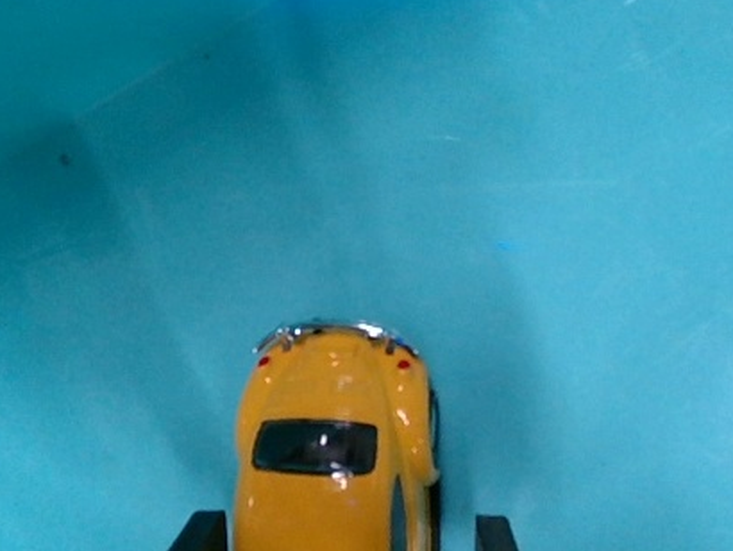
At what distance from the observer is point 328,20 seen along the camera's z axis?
0.543 feet

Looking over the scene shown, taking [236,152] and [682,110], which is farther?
[236,152]

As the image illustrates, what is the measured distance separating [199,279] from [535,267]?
8.5cm

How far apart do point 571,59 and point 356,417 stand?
9.2 centimetres

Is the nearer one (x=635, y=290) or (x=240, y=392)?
(x=635, y=290)

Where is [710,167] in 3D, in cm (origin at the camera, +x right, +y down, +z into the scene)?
(7.6, -2.4, 14.9)

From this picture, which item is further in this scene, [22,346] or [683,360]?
[22,346]

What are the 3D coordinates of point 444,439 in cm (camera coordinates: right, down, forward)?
(1.9, 4.0, 16.9)

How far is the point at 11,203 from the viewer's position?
0.191m

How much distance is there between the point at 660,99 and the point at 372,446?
0.097 m

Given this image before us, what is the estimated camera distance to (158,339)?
0.185 metres

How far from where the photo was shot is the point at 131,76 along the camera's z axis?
176 millimetres

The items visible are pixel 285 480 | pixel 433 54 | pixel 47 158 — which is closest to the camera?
pixel 285 480

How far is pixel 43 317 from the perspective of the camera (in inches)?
7.58

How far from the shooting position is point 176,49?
0.173 m

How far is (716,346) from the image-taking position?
0.498 ft

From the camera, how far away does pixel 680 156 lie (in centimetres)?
15.0

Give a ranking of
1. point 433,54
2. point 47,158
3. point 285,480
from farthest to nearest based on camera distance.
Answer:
point 47,158
point 433,54
point 285,480

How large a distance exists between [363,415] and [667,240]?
78mm

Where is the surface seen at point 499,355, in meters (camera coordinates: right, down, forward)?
(0.032, 0.019, 0.164)

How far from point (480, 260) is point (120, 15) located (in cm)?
9.6

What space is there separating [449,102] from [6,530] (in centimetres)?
17.4

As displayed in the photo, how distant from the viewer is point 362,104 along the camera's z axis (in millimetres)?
166
